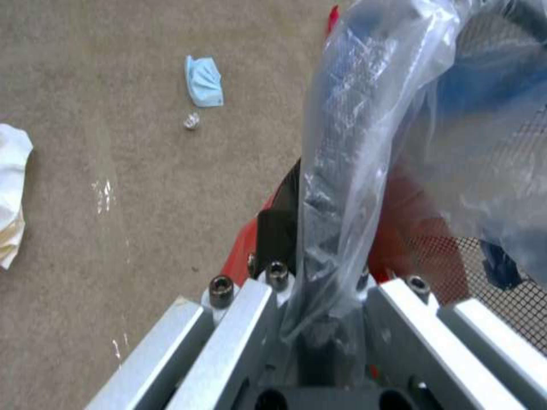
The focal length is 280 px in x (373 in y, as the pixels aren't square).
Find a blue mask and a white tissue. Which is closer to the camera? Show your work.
Blue mask: pixel (202, 73), depth: about 64.3 cm
White tissue: pixel (16, 146), depth: about 46.5 cm
Depths: 46.5 < 64.3
Answer: white tissue
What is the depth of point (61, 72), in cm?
59.0
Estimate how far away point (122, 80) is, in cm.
62.1
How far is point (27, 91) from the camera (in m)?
0.552
